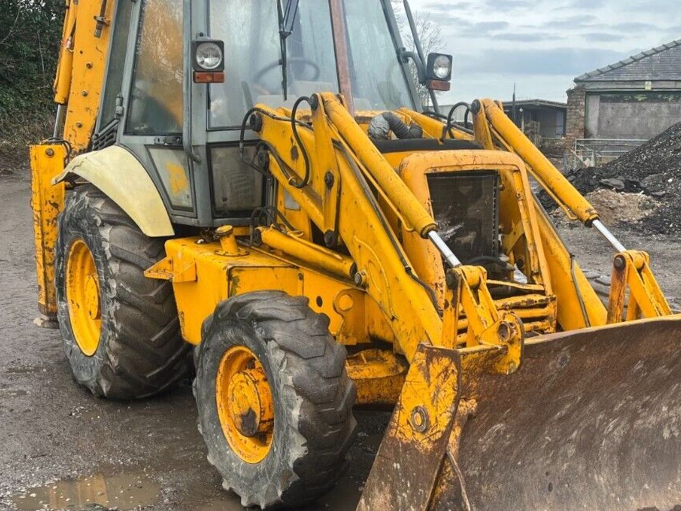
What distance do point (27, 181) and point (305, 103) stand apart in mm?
14752

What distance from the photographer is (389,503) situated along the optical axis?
3185mm

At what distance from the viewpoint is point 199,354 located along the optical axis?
4.57 metres

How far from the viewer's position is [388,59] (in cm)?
550

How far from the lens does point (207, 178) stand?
507 cm

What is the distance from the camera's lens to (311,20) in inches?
205

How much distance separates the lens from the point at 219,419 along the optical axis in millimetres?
4485

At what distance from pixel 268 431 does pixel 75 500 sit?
1.03 meters

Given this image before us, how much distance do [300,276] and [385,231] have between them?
721 mm

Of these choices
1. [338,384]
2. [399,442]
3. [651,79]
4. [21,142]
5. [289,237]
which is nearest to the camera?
[399,442]

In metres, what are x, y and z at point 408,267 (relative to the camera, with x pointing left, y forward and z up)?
(-0.29, 3.86, -0.05)

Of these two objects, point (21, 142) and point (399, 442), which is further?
point (21, 142)

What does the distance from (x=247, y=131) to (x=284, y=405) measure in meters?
1.72

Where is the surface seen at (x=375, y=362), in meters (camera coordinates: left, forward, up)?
(-0.17, 4.41, -0.51)

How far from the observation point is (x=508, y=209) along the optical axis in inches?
174

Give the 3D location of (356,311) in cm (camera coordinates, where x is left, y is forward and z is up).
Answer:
(-8, 437, -27)

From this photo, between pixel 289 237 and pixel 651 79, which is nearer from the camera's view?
pixel 289 237

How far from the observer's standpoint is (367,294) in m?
4.34

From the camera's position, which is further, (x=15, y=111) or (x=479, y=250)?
(x=15, y=111)

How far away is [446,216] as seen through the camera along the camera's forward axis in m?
4.29

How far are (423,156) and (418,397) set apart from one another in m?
1.44

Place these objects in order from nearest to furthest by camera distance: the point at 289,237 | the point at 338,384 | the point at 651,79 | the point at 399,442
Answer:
the point at 399,442
the point at 338,384
the point at 289,237
the point at 651,79

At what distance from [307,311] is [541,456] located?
121 cm
